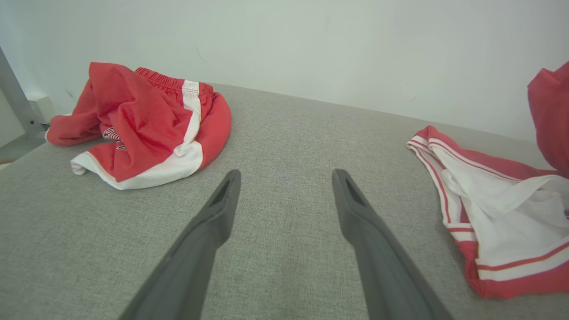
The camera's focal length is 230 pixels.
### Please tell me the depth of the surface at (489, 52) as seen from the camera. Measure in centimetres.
The surface at (489, 52) sits about 51.8 centimetres away.

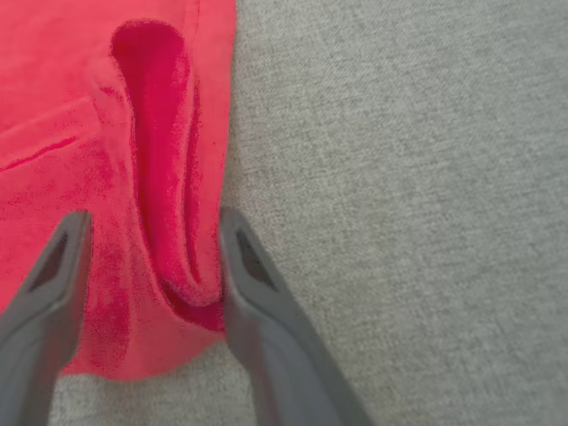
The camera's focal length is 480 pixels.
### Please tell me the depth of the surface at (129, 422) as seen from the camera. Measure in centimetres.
The surface at (129, 422) sits about 10.0 centimetres away.

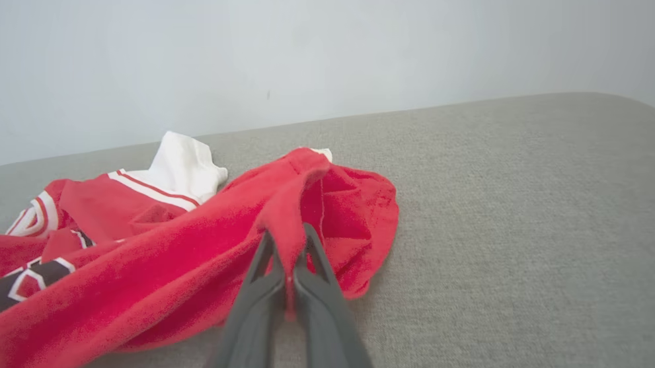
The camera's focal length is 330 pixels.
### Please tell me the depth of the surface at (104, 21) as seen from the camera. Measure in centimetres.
The surface at (104, 21) sits about 53.3 centimetres away.

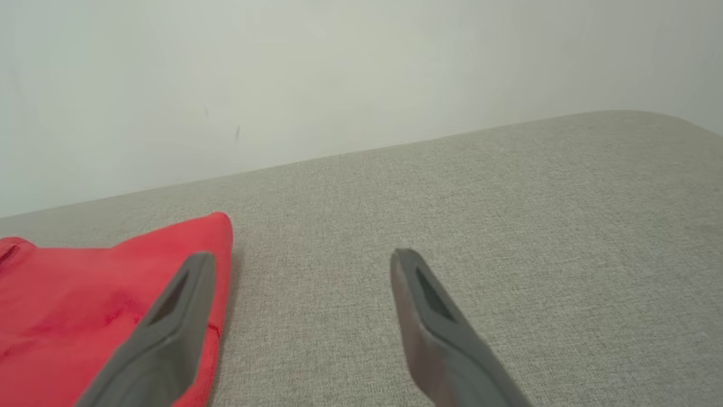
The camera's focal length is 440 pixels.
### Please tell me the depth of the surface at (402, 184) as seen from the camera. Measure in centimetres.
The surface at (402, 184) sits about 36.5 centimetres away.

